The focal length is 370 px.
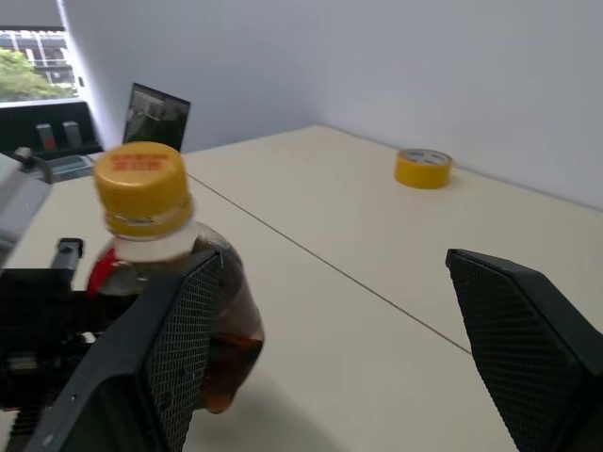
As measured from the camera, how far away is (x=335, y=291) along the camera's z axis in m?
0.348

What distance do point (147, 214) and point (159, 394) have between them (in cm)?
6.5

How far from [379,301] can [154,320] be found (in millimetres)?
291

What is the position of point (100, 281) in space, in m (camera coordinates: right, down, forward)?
(-0.071, 0.019, 0.133)

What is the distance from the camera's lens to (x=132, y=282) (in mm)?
130

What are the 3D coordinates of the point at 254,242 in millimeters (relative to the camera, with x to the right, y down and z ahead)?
(-48, 17, 419)

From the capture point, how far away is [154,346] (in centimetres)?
6.2

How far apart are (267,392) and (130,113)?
82.7cm

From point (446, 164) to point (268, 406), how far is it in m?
0.444

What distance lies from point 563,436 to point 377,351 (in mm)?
233

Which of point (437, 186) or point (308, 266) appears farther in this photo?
point (437, 186)

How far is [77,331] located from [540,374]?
0.500ft

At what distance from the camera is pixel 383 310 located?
1.074 feet

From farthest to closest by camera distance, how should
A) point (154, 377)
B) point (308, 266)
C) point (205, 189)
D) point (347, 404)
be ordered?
point (205, 189) → point (308, 266) → point (347, 404) → point (154, 377)

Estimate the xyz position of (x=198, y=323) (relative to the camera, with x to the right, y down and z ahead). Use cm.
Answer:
(-2.3, 2.2, 8.6)

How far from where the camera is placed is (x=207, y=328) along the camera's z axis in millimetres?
94

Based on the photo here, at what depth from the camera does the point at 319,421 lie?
23.6 cm

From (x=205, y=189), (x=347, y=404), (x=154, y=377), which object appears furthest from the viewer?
(x=205, y=189)

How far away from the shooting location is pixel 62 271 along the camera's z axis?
0.146 meters

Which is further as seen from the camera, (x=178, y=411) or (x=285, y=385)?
(x=285, y=385)

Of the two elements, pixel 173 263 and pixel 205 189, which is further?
pixel 205 189

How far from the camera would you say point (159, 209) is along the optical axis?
0.116m

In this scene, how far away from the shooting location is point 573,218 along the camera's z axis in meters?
0.479
